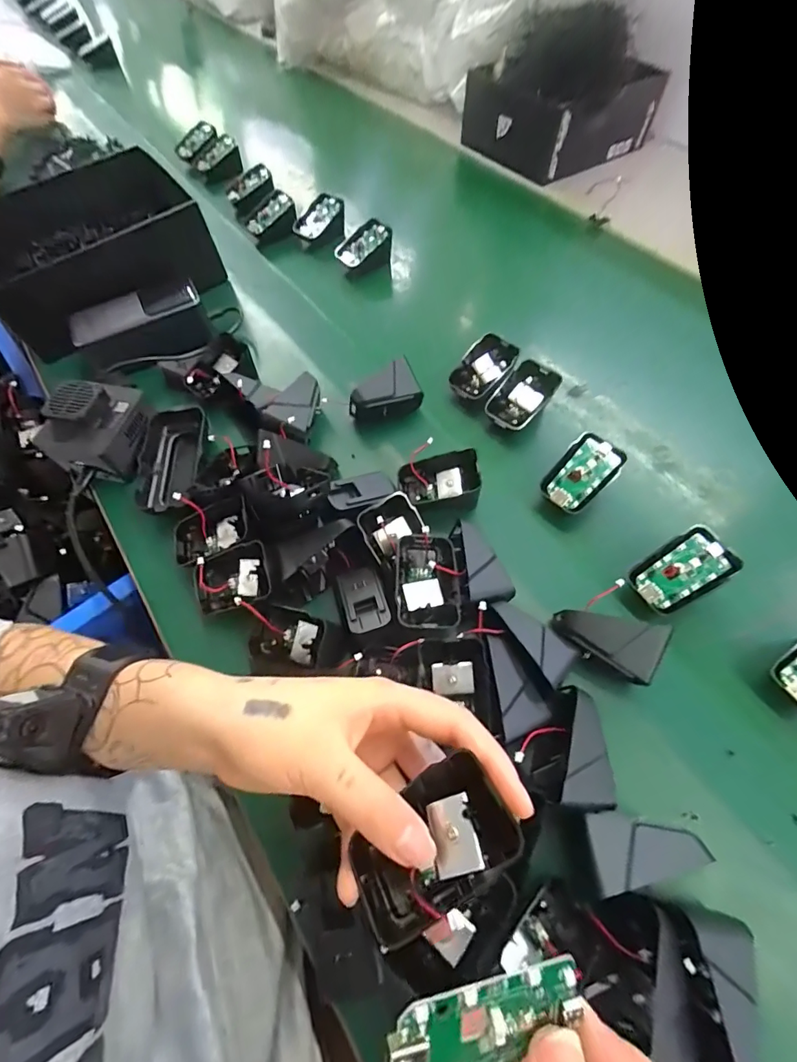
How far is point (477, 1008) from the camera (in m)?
0.133
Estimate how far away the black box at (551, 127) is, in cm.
70.8
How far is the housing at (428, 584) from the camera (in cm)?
32.1
